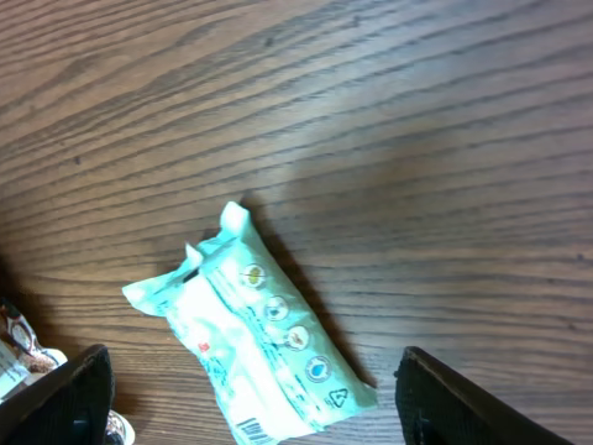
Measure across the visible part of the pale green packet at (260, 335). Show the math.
Actual size ≈ 6.0 cm
Endpoints: (210, 375), (306, 301)
Size in the image = sqrt((306 - 210)^2 + (375 - 301)^2) = 121 px
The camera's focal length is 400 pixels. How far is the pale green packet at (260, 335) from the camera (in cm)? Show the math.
Distance = focal length * actual size / size in the image = 400 * 6.0 / 121 = 19.8 cm
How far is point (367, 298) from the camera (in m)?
0.20
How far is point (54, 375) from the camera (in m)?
0.08
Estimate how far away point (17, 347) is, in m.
0.26
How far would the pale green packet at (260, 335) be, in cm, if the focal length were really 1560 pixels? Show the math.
Distance = focal length * actual size / size in the image = 1560 * 6.0 / 121 = 77.4 cm
